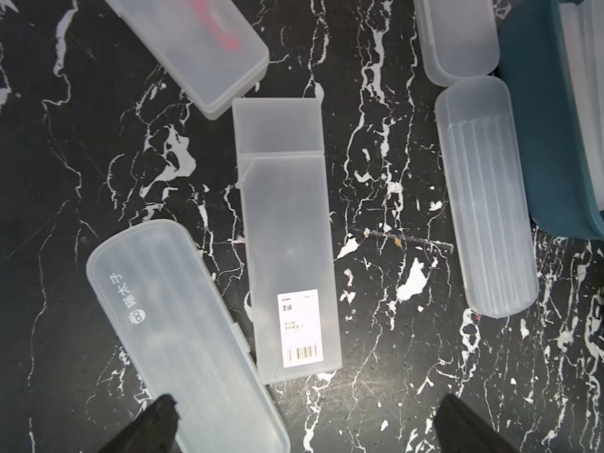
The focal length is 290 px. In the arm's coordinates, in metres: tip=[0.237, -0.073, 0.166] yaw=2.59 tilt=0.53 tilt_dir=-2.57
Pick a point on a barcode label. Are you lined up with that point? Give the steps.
Barcode label: pixel (300, 319)
Spot straight below the gripper: (267, 317)
Error right in the image ≈ 0.025 m
Error up in the image ≈ -0.003 m
Image right, in the arm's axes = (cos(yaw), sin(yaw)) = (cos(2.59), sin(2.59)) = (-0.852, 0.524)
Image up, in the arm's axes = (-sin(yaw), cos(yaw)) = (-0.524, -0.852)
Move = error right × image right + error up × image up = 0.025 × (-0.852, 0.524) + (-0.003) × (-0.524, -0.852) = (-0.020, 0.016) m
Goal = tip + move = (0.237, -0.073) + (-0.020, 0.016) = (0.217, -0.057) m
Distance to move = √((-0.020)² + 0.016²) = 0.026 m
Lined up (within 0.02 m)? 0.026 ≥ 0.02, so no
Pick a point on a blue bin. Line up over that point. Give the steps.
Blue bin: pixel (543, 149)
Spot straight below the gripper: (267, 317)
Error right in the image ≈ 0.250 m
Error up in the image ≈ 0.135 m
Image right, in the arm's axes = (cos(yaw), sin(yaw)) = (cos(2.59), sin(2.59)) = (-0.852, 0.524)
Image up, in the arm's axes = (-sin(yaw), cos(yaw)) = (-0.524, -0.852)
Move = error right × image right + error up × image up = 0.250 × (-0.852, 0.524) + 0.135 × (-0.524, -0.852) = (-0.284, 0.016) m
Goal = tip + move = (0.237, -0.073) + (-0.284, 0.016) = (-0.047, -0.057) m
Distance to move = √((-0.284)² + 0.016²) = 0.284 m
Lined up already (within 0.02 m)? 0.284 ≥ 0.02, so no
